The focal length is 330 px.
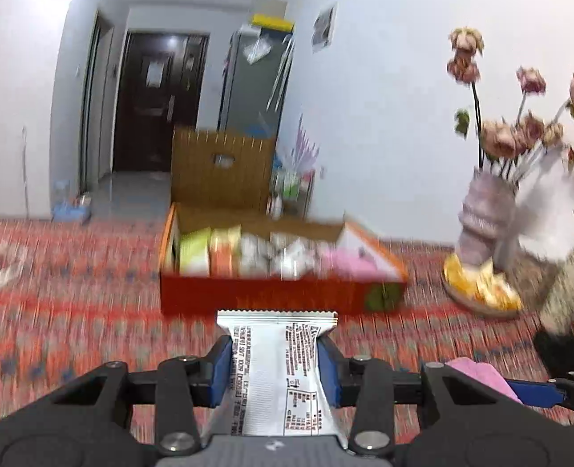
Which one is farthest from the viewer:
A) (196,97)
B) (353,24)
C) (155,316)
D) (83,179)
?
(196,97)

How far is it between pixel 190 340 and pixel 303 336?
0.728 feet

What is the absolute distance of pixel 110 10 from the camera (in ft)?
8.901

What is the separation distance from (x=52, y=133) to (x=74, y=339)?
2580 mm

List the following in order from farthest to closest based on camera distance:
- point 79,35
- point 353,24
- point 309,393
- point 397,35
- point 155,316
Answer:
point 79,35 > point 353,24 > point 397,35 > point 155,316 > point 309,393

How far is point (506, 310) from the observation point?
0.462m

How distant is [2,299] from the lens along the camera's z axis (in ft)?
0.976

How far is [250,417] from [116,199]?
3.546m

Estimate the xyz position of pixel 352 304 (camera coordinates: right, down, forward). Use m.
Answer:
(0.083, 0.089, 0.412)

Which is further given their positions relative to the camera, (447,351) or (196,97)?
(196,97)

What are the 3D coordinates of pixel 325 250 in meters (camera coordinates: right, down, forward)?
(0.066, 0.029, 0.579)

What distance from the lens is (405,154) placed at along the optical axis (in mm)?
1230

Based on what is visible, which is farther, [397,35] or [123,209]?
[123,209]

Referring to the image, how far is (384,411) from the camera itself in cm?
6.8

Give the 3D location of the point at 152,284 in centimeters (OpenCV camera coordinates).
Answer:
(-18.0, 6.7, 41.7)

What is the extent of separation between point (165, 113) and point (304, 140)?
8.961ft

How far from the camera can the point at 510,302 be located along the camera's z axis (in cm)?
46.9

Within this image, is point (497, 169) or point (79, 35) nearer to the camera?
point (497, 169)

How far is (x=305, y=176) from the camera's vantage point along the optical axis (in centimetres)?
212.1

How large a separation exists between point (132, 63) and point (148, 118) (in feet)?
2.739

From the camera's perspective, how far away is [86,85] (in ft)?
9.095

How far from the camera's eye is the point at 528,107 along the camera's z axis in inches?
25.31

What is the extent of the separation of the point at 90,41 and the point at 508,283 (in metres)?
3.623
